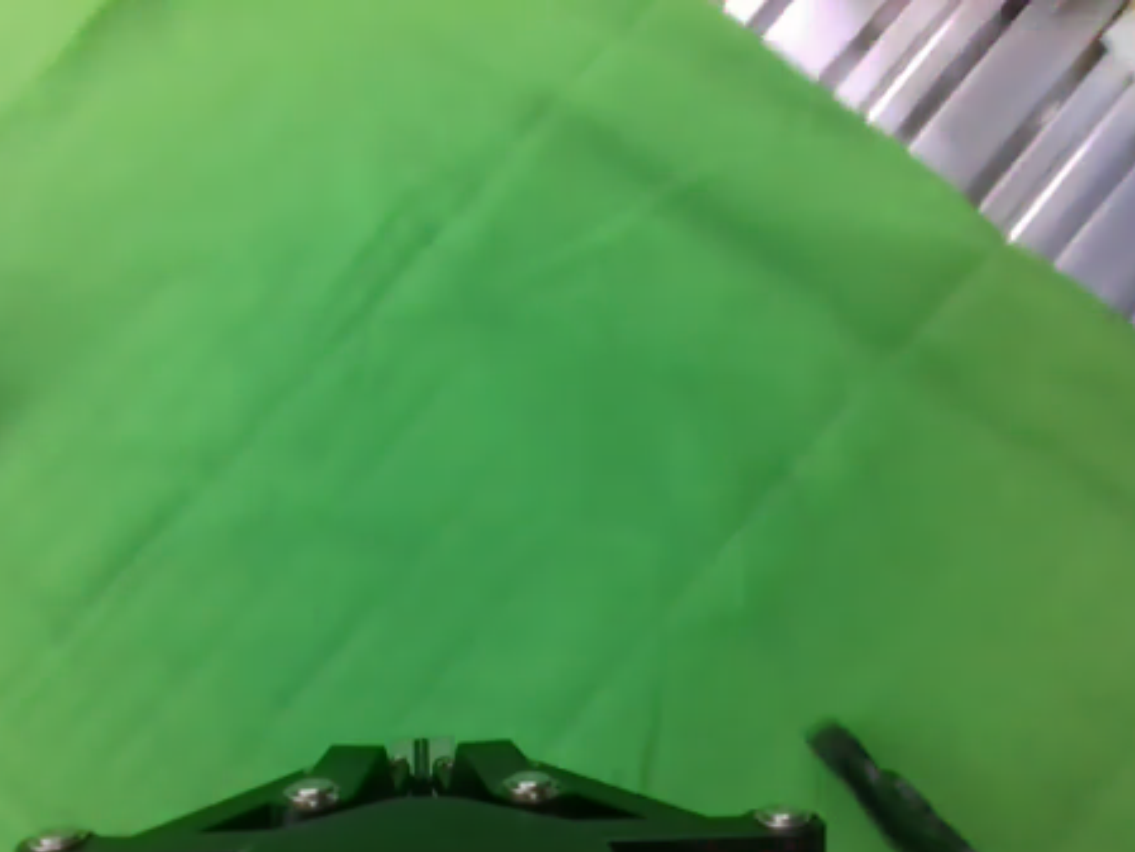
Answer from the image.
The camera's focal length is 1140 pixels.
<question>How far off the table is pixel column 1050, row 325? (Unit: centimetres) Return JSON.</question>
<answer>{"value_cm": 1.7}</answer>
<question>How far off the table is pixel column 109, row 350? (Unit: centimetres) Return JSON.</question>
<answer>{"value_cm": 0.0}</answer>
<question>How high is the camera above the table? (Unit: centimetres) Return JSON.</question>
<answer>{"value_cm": 48.2}</answer>
